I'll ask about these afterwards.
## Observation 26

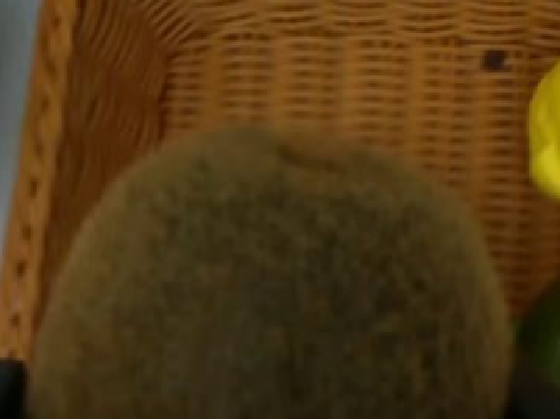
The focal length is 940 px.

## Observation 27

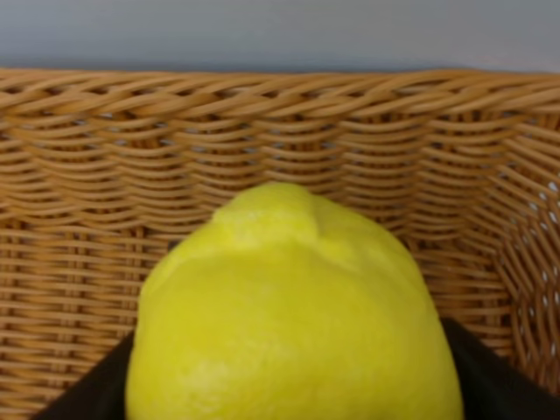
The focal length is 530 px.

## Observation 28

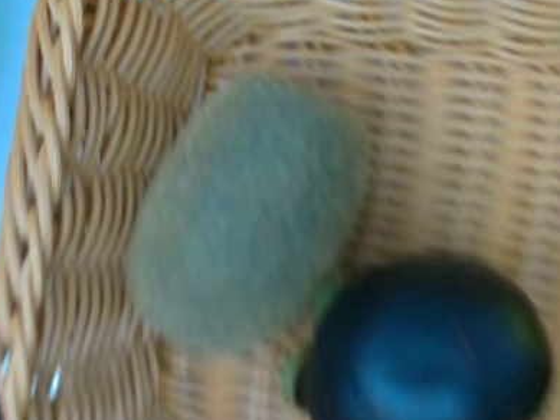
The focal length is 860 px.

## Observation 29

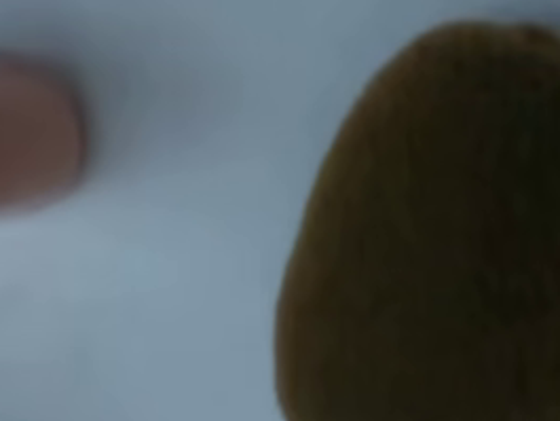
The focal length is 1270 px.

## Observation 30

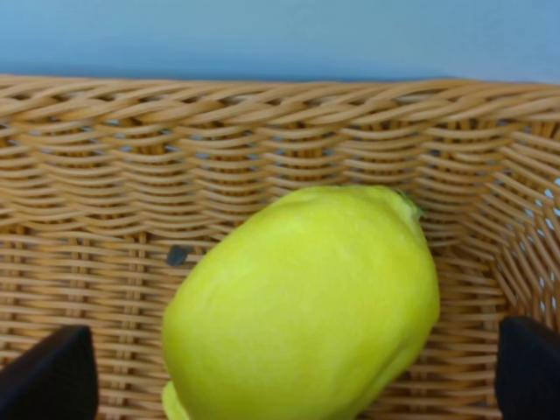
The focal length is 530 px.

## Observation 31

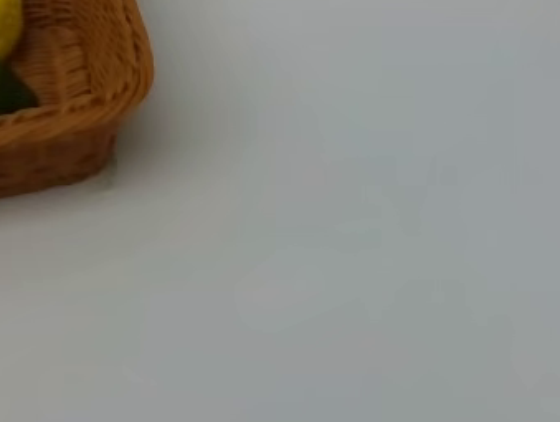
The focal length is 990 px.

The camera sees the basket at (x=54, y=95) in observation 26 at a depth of 10.9 inches.
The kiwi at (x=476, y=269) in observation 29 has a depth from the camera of 7.2 inches.
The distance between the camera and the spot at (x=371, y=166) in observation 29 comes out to 7.4 inches.
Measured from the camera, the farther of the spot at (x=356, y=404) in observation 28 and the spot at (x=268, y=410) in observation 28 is the spot at (x=268, y=410) in observation 28.
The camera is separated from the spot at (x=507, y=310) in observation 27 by 8.7 inches.
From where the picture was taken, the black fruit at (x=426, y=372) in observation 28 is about 7.9 inches away.
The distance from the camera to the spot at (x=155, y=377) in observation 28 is 10.7 inches.
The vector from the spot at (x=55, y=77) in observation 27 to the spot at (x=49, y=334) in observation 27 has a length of 4.5 inches.
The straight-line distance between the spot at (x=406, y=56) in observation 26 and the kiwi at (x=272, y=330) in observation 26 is 11.2 inches.
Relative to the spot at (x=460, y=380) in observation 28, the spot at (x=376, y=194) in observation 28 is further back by 3.0 inches.
